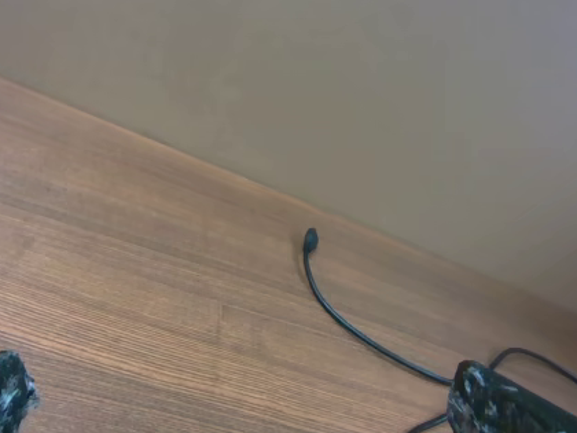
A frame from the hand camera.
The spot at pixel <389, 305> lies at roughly 20.8 inches from the camera.
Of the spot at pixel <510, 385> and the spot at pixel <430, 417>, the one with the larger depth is the spot at pixel <430, 417>.
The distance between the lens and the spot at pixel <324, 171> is 25.5 inches.
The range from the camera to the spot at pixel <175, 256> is 16.0 inches.
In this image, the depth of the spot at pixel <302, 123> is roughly 24.0 inches.
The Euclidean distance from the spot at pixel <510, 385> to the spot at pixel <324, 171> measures 22.6 inches.
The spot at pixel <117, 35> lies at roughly 20.8 inches from the camera.
